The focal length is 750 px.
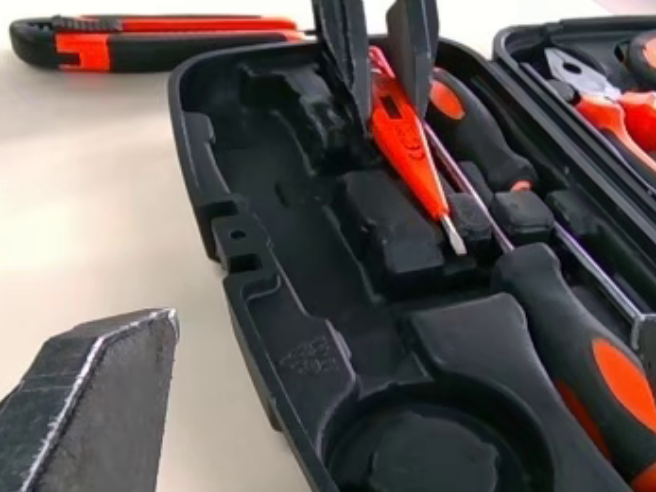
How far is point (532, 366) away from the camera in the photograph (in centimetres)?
20.4

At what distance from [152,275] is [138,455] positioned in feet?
0.582

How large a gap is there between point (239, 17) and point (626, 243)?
219 mm

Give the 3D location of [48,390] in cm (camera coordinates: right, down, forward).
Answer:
(-2.6, 1.3, 6.8)

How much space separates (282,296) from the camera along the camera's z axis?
0.222m

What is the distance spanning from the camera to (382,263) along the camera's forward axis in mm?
243

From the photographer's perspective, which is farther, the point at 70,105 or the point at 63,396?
the point at 70,105

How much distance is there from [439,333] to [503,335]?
0.74 inches

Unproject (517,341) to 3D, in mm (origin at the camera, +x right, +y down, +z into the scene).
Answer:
(55, 28, 211)

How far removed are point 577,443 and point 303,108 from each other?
17.4 centimetres

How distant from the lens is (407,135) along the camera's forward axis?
28.0cm

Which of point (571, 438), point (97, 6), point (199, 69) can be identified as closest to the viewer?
point (571, 438)

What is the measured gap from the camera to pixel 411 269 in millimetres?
241

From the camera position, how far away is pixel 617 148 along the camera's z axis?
28.4 centimetres

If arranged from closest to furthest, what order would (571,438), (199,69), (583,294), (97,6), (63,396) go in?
(63,396)
(571,438)
(583,294)
(199,69)
(97,6)

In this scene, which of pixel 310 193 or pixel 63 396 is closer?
pixel 63 396

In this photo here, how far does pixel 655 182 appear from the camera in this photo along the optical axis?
0.871ft

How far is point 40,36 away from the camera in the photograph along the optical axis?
348mm

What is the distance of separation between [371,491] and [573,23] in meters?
0.266

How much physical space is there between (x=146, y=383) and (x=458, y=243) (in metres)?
0.174

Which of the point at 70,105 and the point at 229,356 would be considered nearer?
the point at 229,356

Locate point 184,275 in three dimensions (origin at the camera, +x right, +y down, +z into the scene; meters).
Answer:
(-0.049, 0.010, 0.257)

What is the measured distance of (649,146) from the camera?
301 millimetres
